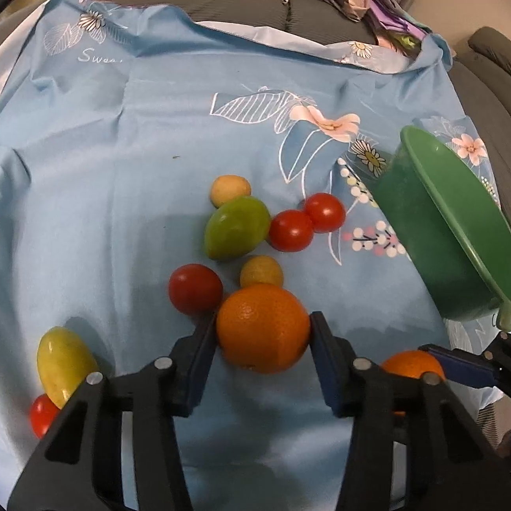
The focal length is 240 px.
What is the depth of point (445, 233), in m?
0.121
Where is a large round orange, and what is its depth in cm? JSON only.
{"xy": [263, 328], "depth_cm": 9.6}
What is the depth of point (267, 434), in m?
0.106
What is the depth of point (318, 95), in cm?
30.0
